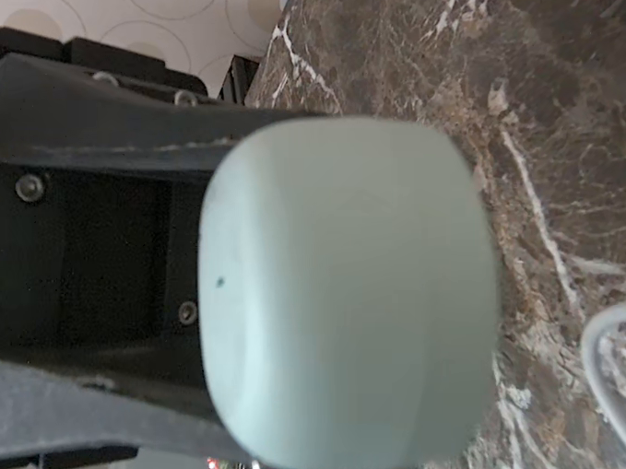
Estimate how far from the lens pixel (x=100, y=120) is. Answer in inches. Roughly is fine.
Pixel (x=100, y=120) sits about 5 in away.

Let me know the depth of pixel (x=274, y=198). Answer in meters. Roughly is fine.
It's 0.06 m away.

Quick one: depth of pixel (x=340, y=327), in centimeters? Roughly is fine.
6 cm.

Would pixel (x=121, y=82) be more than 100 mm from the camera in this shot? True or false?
true

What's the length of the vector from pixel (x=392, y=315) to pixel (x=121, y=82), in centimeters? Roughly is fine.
It comes to 10 cm.

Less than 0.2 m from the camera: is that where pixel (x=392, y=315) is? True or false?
true

